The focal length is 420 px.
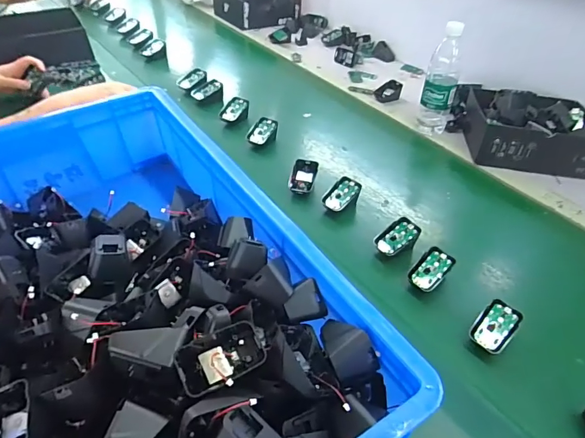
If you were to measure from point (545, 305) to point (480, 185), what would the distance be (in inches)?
10.51

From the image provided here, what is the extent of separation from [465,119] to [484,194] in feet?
0.599

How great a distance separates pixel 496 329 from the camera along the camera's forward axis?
0.515 metres

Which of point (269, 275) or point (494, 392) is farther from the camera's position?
point (494, 392)

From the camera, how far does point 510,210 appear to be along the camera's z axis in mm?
806

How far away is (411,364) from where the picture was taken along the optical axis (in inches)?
13.75

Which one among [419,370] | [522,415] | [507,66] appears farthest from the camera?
[507,66]

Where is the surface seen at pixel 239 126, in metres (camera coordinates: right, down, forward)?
(-0.114, -0.200, 0.927)

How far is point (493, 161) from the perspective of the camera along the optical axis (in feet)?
2.651

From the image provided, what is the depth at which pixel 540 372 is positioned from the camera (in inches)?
31.65

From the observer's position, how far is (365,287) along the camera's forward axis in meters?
0.631

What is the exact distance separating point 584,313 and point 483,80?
709 mm

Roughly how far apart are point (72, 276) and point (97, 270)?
4.7 cm

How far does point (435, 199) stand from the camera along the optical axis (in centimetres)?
97.2

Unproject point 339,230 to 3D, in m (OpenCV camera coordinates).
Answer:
(0.081, 0.020, 0.713)

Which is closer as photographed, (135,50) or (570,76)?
(570,76)

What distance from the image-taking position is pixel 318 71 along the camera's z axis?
45.59 inches

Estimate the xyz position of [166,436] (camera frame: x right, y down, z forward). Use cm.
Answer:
(-9.9, 17.3, 34.6)

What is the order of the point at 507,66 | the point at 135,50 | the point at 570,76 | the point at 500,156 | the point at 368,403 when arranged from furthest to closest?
the point at 135,50
the point at 507,66
the point at 570,76
the point at 500,156
the point at 368,403

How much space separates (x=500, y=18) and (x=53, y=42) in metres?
1.143

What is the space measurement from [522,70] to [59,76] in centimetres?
114.0

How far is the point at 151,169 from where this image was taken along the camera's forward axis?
2.596ft

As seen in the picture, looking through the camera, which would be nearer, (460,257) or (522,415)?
(522,415)
